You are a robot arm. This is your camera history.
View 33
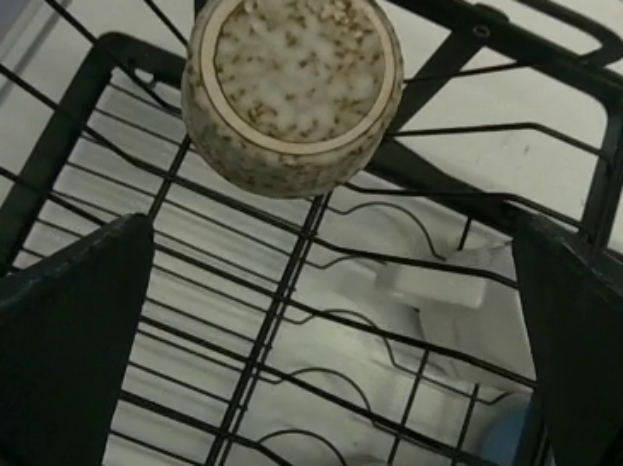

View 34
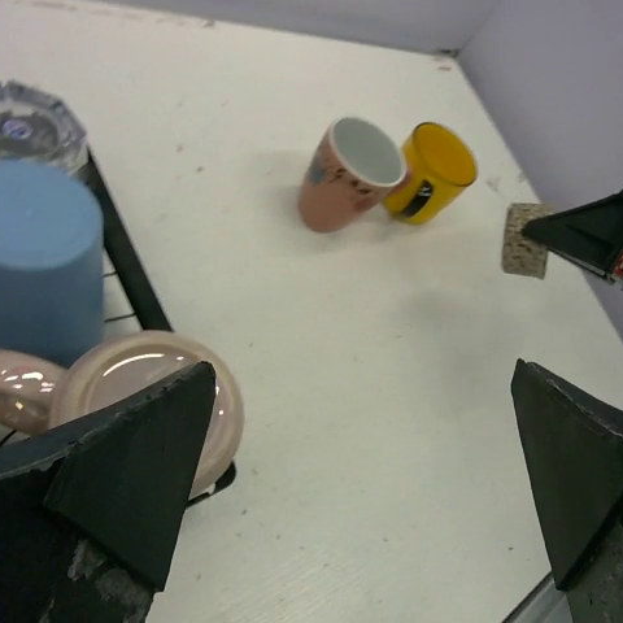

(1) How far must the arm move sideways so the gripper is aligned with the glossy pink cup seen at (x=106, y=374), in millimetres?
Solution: 117 to the left
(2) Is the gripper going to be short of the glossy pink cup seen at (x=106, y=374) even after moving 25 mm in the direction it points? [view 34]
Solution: yes
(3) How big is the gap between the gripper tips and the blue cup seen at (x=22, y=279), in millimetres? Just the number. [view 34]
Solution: 175
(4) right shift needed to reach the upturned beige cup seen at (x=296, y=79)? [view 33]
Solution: no
